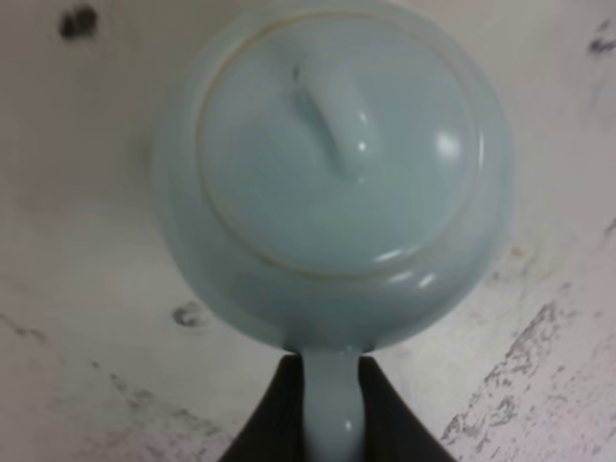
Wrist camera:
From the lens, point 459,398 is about 218 mm away.
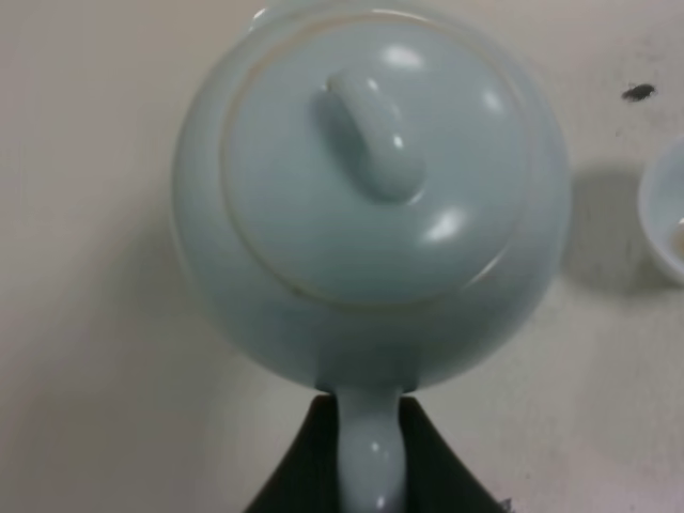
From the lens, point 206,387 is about 265 mm away.
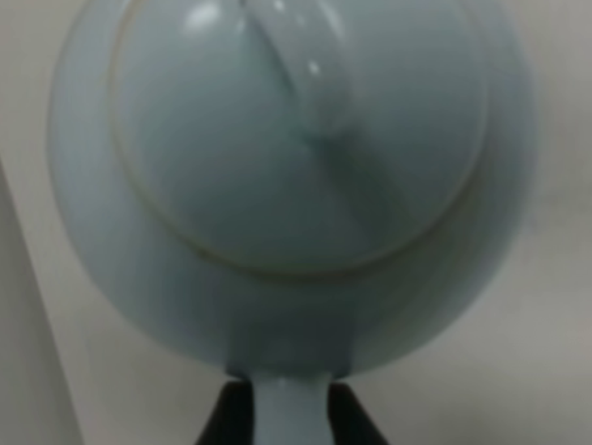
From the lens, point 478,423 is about 224 mm away.
